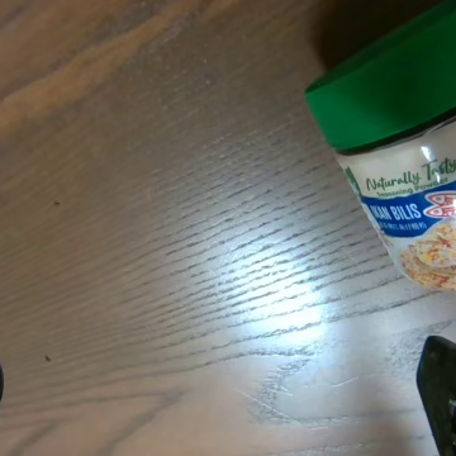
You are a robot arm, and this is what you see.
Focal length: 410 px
In the tool frame, what's the up-or-down component of the offset to the green-lidded jar located at (441, 113) from the tool axis?
(A) up 53 mm (B) down 53 mm
Answer: A
Side of the green-lidded jar located at (441, 113) with respect to the end effector: left or right?
(A) left (B) right
Answer: B
how much further forward from the jaw tips to the green-lidded jar located at (441, 113)
(A) 43 mm (B) 23 mm (C) 79 mm
Answer: A
